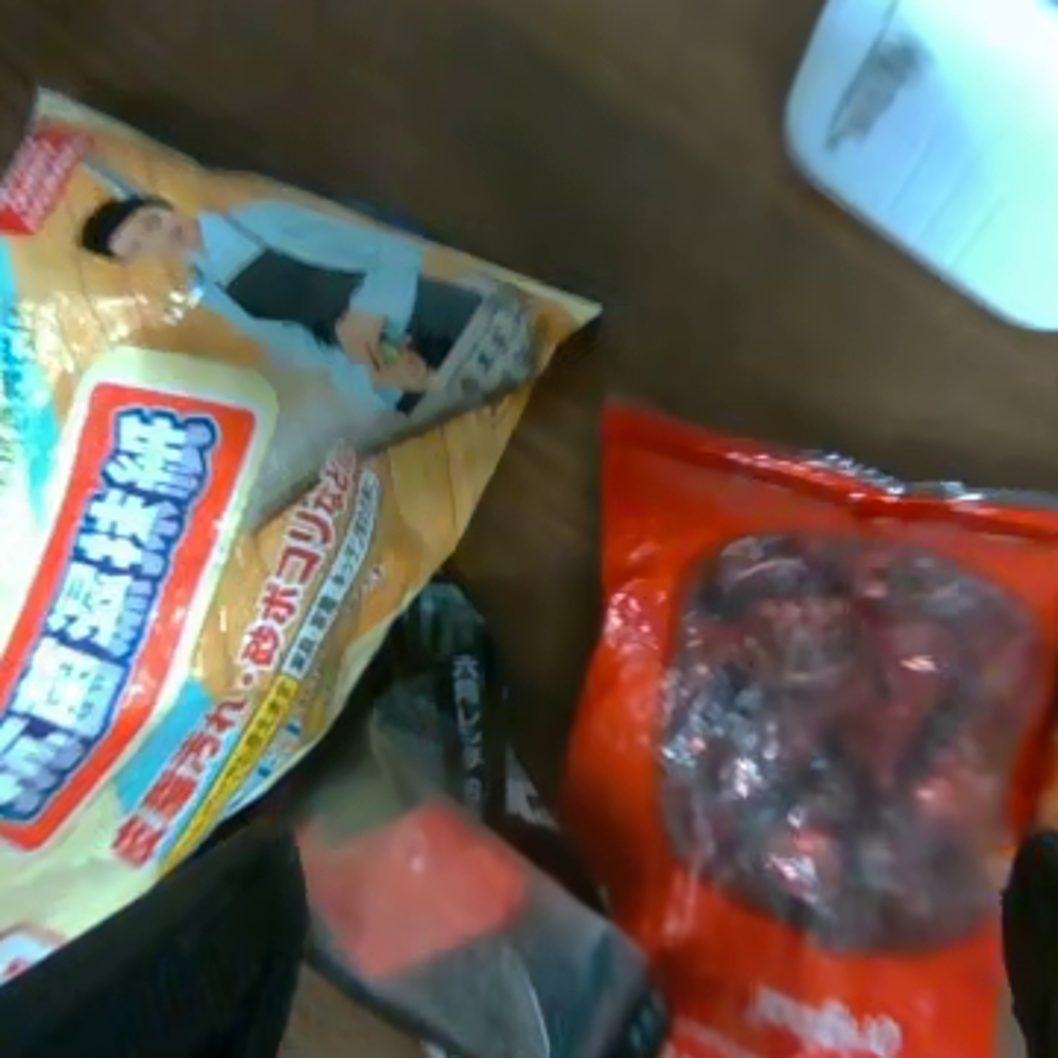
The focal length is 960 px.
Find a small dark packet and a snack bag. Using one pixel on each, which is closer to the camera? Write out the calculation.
Small dark packet: at (536, 1000), depth ≈ 15.0 cm
Snack bag: at (797, 806), depth ≈ 17.8 cm
Compare the depths: 15.0 < 17.8
Closer to the camera: small dark packet
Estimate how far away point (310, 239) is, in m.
0.198
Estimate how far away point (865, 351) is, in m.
0.236
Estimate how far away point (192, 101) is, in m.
0.239
